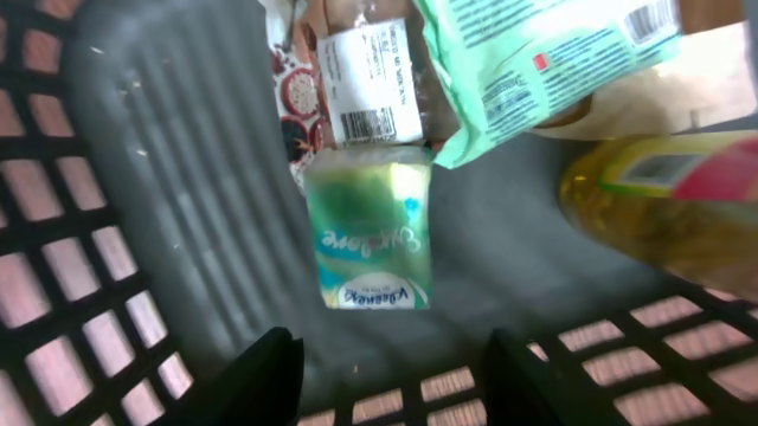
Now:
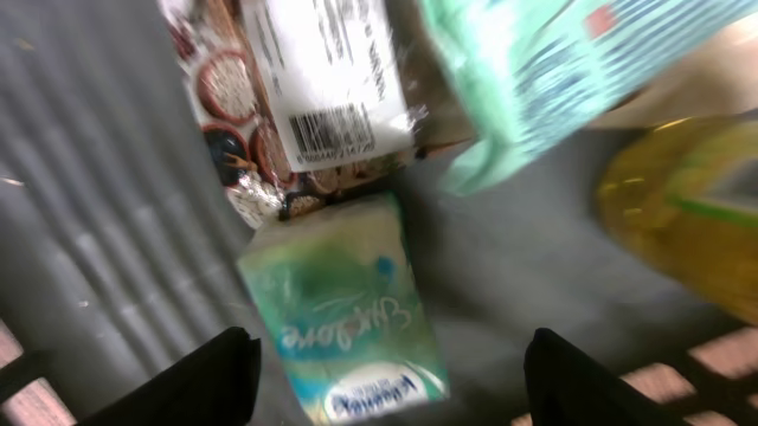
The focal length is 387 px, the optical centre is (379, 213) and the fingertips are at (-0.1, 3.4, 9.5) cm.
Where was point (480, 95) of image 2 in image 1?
[461, 101]
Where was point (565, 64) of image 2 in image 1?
[518, 85]
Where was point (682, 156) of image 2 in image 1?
[611, 159]
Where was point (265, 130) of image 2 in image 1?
[322, 124]
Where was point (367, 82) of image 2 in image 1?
[394, 92]
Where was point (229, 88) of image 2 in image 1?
[300, 93]
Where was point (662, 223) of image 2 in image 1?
[608, 203]
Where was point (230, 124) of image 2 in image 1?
[299, 118]
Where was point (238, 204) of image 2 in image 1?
[297, 176]
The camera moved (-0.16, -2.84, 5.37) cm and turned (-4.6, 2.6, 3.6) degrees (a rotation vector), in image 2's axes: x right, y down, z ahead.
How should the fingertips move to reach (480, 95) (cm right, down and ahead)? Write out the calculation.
Match in image 1: (461, 101)
Lens distortion: small
With the camera's turn undone = (461, 101) rotated by (4.6, -2.6, -3.6) degrees = (437, 63)
Parallax in x = 437 − 480 = -43 px
Pixels from centre = 437 − 379 = 58 px
Depth = (focal length × move right − pixels from centre × move ahead) / parallax = (387 × (-0.16) − 58 × 5.37) / (-43) = (-61.92 − 311.46) / (-43) = -373.38 / (-43) = 8.7 cm
Right of the camera = (x − centre x) × depth / focal length = (480 − 379) × 8.7 / 387 = 2.3 cm
Down from the camera = (y − centre y) × depth / focal length = (95 − 213) × 8.7 / 387 = -2.7 cm
Offset = (right, down, depth) − fingertips = (2.3, -2.7, 8.7) − (-0.1, 3.4, 9.5) = (2.4, -6.1, -0.8) cm
Between the fingers? no
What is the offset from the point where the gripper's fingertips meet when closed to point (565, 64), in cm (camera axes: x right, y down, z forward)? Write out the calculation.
Match in image 1: (518, 85)
Lens distortion: small
With the camera's turn undone = (518, 85) rotated by (4.6, -2.6, -3.6) degrees = (493, 44)
Parallax in x = 493 − 565 = -72 px
Pixels from centre = 493 − 379 = 114 px
Depth = (focal length × move right − pixels from centre × move ahead) / parallax = (387 × (-0.16) − 114 × 5.37) / (-72) = (-61.92 − 612.18) / (-72) = -674.1 / (-72) = 9.4 cm
Right of the camera = (x − centre x) × depth / focal length = (565 − 379) × 9.4 / 387 = 4.5 cm
Down from the camera = (y − centre y) × depth / focal length = (64 − 213) × 9.4 / 387 = -3.6 cm
Offset = (right, down, depth) − fingertips = (4.5, -3.6, 9.4) − (-0.1, 3.4, 9.5) = (4.6, -7.0, -0.1) cm
Between the fingers? no
